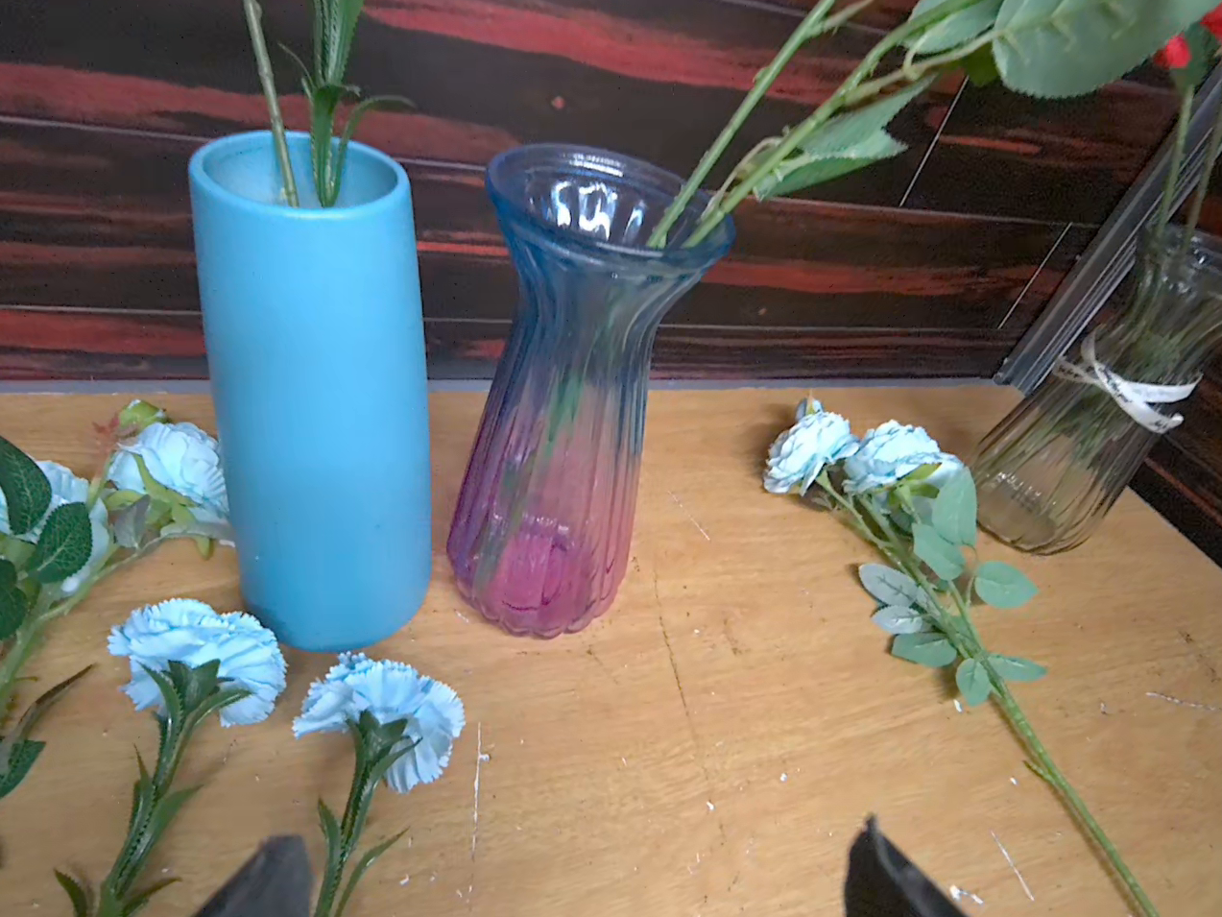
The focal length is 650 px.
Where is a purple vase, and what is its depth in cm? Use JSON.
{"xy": [544, 472], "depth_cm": 29.9}
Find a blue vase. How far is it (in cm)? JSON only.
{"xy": [315, 394], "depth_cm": 23.9}
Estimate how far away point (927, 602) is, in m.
0.424
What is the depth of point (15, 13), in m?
0.318
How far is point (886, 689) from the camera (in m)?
0.388
